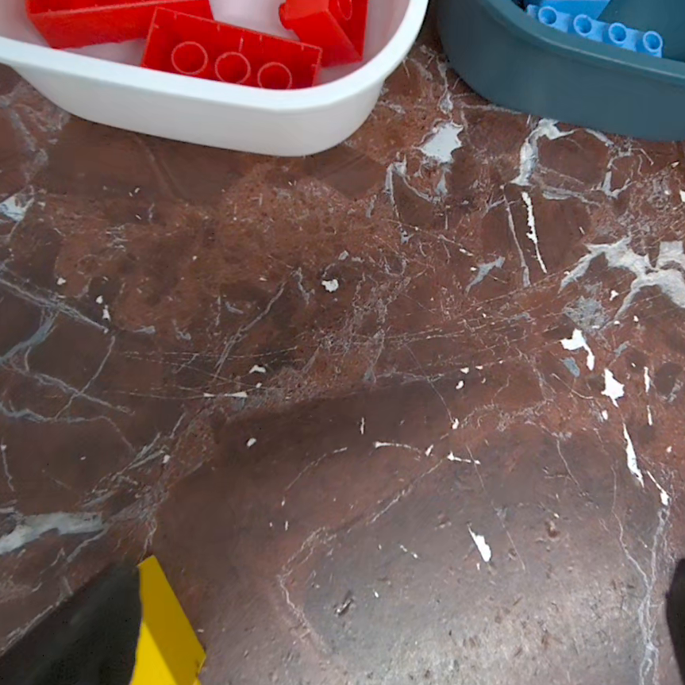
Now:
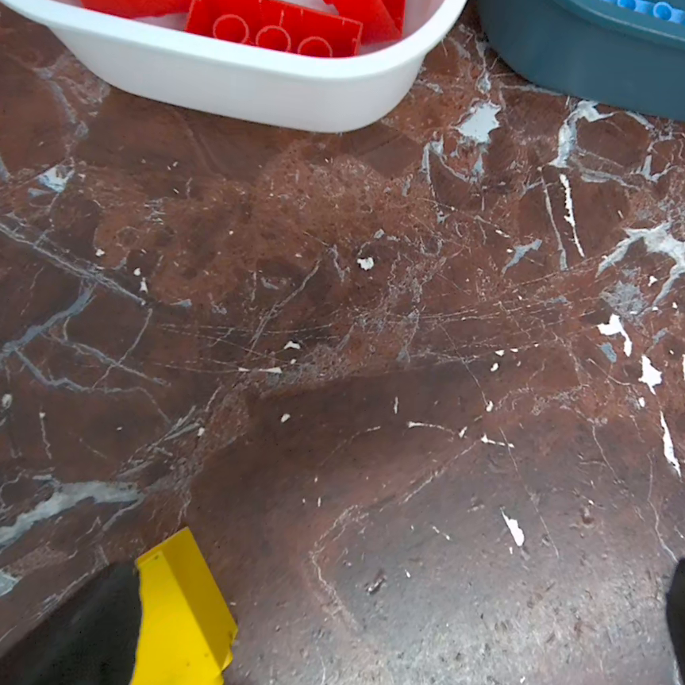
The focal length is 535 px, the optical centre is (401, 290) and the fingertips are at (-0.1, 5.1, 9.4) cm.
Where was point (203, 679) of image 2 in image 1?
out of view
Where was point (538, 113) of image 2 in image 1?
[499, 131]
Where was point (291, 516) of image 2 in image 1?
[258, 540]
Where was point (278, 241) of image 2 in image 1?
[242, 265]
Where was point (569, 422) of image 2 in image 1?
[534, 437]
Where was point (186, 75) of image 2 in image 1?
[144, 105]
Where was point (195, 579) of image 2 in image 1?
[160, 609]
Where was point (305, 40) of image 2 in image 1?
[264, 66]
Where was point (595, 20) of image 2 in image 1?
[548, 47]
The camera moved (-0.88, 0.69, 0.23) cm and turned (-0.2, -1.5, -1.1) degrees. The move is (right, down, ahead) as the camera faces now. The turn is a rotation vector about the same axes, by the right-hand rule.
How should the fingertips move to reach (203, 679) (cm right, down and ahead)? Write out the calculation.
Same point in image 1: out of view, so can't triangulate
Estimated depth ≈ 15.7 cm
Right of the camera ≈ -5.8 cm
Down from the camera ≈ 10.7 cm
From the fingertips = (right, down, depth) - fingertips = (-5.8, 10.7, 15.7) - (-0.1, 5.1, 9.4) = (-5.7, 5.6, 6.3) cm
Would closing now pinch that exact spot? no
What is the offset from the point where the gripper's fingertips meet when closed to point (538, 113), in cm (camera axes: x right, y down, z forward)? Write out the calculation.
Same point in image 1: (499, 131)
Lens distortion: small
Corrected for the turn = (499, 131) rotated by (0.2, 1.5, 1.1) degrees = (517, 130)
Shift in x = 517 - 538 = -21 px
Pixels from centre = 517 - 401 = 116 px
Depth = (focal length · move right - pixels from centre · move ahead) / shift = (535 · (-0.88) - 116 · 0.23) / (-21) = (-470.8 - 26.68) / (-21) = -497.48 / (-21) = 23.7 cm
Right of the camera ≈ 6.1 cm
Down from the camera ≈ -7.4 cm
From the fingertips = (right, down, depth) - fingertips = (6.1, -7.4, 23.7) - (-0.1, 5.1, 9.4) = (6.2, -12.5, 14.3) cm
Would closing now pinch that exact spot? no
